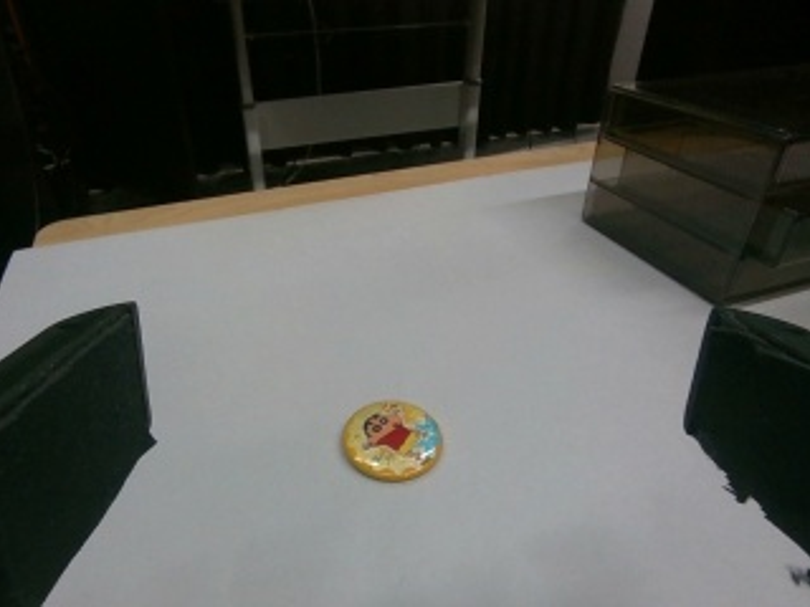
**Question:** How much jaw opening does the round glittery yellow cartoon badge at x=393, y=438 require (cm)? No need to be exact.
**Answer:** Somewhere near 4 centimeters.

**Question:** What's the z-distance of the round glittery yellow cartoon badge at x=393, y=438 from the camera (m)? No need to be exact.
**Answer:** I'd estimate 0.24 meters.

